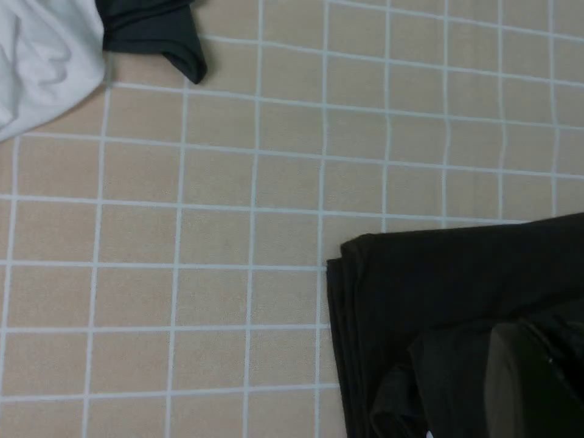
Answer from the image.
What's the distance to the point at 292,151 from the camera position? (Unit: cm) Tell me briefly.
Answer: 38.2 cm from the camera.
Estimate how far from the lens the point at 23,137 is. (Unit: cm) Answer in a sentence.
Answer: It's 34.6 cm away.
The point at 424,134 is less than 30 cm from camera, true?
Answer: No.
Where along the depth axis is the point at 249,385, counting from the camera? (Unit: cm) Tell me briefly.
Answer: Roughly 35.9 cm.
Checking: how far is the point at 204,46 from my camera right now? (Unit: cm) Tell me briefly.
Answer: 37.6 cm or so.
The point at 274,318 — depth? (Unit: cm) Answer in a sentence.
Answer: The point at 274,318 sits about 36.7 cm away.
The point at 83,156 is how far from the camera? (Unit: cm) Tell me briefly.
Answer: Around 35.3 cm.
